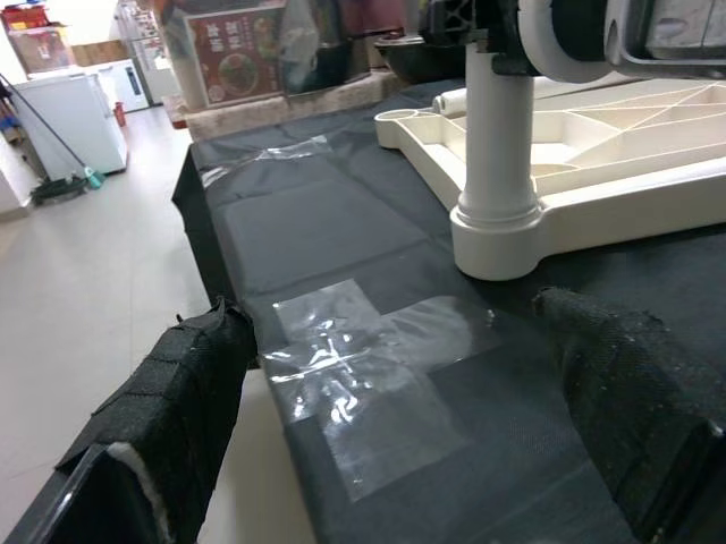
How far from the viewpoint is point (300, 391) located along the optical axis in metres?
0.225

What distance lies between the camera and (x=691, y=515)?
2.39 inches

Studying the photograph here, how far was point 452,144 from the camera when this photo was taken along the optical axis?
0.476 m

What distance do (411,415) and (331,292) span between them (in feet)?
0.382

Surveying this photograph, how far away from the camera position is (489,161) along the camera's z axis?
9.51 inches

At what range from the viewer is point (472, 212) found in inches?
10.27

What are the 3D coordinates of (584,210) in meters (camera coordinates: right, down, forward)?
(0.129, -0.037, 0.272)

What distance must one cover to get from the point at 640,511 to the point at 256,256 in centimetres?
32.0

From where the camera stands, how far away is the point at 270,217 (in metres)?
0.421

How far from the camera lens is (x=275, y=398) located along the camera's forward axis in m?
0.225

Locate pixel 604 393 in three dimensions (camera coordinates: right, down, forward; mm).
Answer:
(39, 20, 76)

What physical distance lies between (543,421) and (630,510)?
0.406 feet

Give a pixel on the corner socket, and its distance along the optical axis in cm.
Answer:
(499,232), 25.5 cm

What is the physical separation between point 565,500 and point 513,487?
0.017m

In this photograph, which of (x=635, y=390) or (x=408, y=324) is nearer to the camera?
(x=635, y=390)

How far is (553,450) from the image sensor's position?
0.574 feet

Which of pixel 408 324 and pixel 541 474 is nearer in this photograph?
pixel 541 474

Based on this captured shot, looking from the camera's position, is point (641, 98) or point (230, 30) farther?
point (230, 30)
